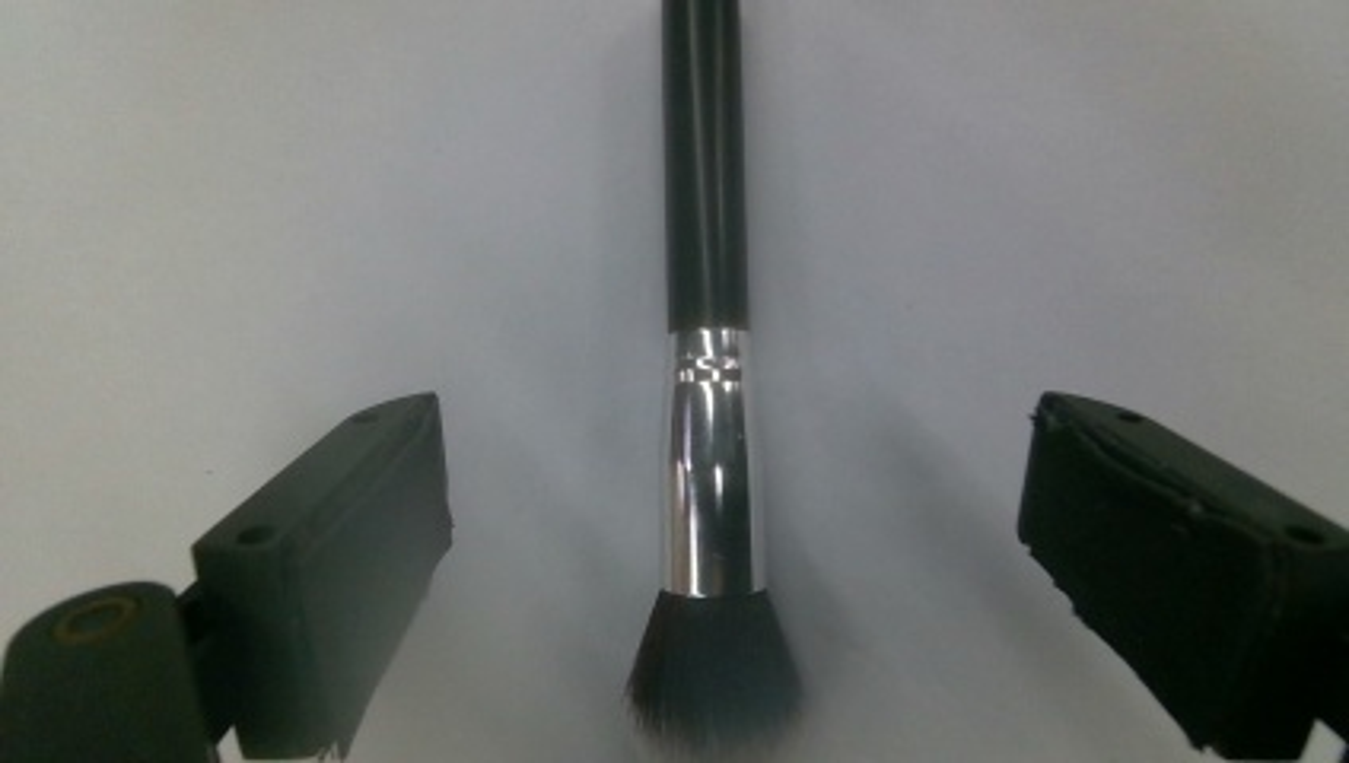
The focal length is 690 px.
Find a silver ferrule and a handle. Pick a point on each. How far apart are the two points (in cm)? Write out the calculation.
Silver ferrule: at (714, 519), depth ≈ 13.1 cm
Handle: at (704, 131), depth ≈ 13.7 cm
Offset across the image ≈ 7.6 cm
Depth offset = 13.7 − 13.1 = 0.6 cm
Straight-line distance = √(offset across the image² + depth offset²) = √(7.6² + 0.6²) = 7.6 cm
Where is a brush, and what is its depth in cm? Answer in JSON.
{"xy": [714, 685], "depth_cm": 12.2}
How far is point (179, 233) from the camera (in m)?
0.172
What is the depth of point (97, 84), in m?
0.177
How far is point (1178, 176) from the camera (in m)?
0.138
